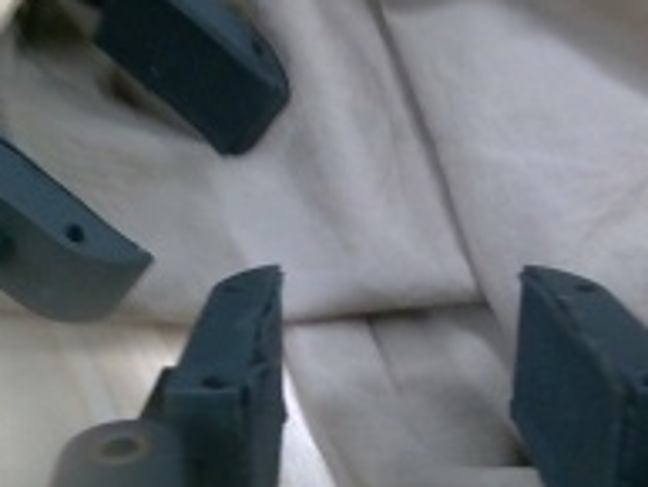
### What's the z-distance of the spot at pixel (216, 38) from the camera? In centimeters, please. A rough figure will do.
15 centimeters.

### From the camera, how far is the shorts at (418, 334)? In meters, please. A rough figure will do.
0.13 meters.

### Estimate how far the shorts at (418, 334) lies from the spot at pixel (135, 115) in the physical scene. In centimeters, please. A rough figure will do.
10 centimeters.

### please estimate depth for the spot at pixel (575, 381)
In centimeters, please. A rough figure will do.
8 centimeters.

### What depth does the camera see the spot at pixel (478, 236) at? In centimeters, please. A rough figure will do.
15 centimeters.

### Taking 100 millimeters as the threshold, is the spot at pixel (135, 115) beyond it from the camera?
Yep.

